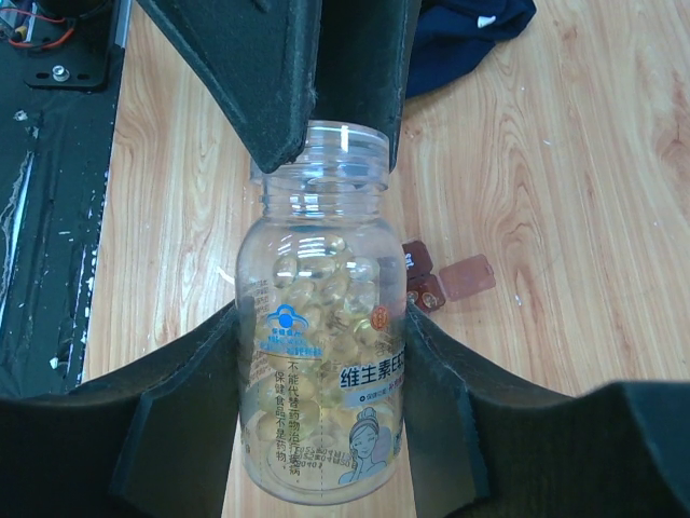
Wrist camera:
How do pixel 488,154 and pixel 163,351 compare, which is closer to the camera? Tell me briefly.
Pixel 163,351 is closer to the camera.

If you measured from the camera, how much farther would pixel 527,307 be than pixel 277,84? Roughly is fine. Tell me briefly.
It's 10 inches deeper.

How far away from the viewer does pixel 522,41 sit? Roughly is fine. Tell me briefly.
The depth is 18 inches.

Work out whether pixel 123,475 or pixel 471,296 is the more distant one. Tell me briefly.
That would be pixel 471,296.

